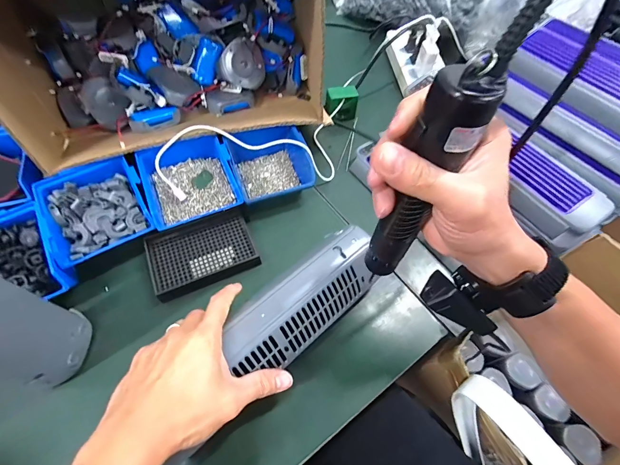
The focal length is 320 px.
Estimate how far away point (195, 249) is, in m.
0.422
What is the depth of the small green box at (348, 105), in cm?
57.5
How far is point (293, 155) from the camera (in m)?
0.456
